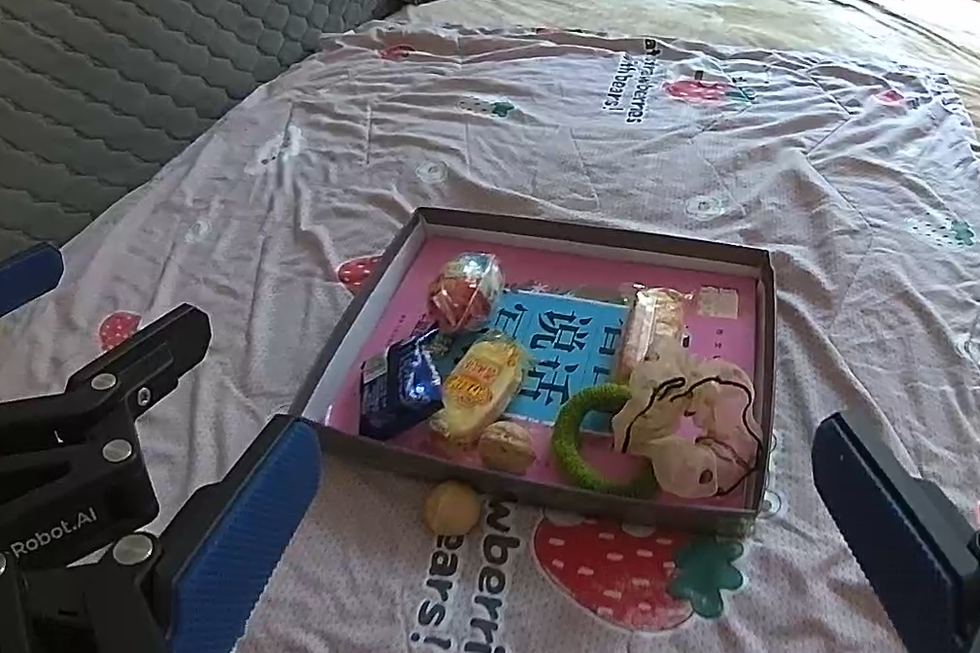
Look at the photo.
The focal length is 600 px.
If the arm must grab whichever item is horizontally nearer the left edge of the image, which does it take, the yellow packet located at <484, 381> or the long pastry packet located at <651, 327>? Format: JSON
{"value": "the yellow packet"}
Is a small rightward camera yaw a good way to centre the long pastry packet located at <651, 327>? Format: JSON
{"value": "yes"}
